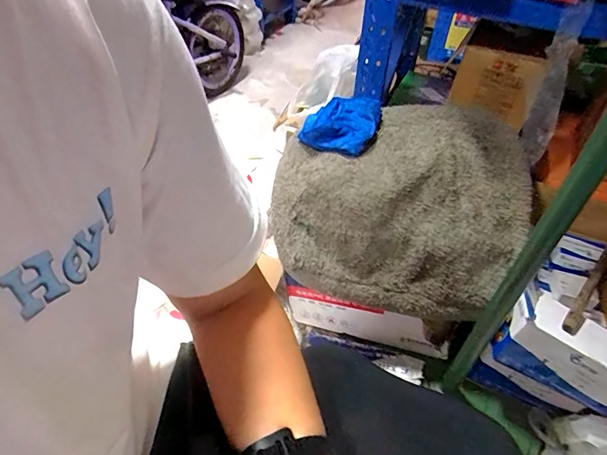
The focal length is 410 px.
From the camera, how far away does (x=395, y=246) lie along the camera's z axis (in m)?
0.87

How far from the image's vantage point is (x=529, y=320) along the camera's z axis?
0.80m

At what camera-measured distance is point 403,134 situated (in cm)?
90.0

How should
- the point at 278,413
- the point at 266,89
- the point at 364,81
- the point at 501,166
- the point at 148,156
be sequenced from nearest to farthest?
the point at 148,156
the point at 278,413
the point at 501,166
the point at 364,81
the point at 266,89

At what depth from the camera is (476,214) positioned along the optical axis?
0.83 m

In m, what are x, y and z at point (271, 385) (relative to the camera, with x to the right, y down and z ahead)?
(-0.025, 0.124, 0.322)

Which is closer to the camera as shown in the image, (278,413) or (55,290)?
(55,290)

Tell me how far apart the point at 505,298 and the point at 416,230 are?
0.21 meters

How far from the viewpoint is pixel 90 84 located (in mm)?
187

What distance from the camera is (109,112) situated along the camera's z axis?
0.20 metres

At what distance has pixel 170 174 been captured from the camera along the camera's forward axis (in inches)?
9.73

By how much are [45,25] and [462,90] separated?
1105 millimetres

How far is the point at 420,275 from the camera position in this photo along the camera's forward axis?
2.857 ft

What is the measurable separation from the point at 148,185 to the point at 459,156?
2.372ft

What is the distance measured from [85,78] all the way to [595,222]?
3.741 ft

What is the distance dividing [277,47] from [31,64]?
223.9cm

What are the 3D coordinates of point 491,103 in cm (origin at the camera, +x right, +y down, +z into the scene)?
(46.3, -30.6, 100.9)

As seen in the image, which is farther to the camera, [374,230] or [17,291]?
[374,230]

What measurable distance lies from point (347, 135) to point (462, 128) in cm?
24.1

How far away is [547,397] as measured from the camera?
2.979 feet

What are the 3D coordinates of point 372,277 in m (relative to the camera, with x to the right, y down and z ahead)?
(0.152, 0.109, 0.900)

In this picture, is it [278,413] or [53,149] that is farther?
[278,413]

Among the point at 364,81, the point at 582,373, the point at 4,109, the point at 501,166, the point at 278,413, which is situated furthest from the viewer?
the point at 364,81
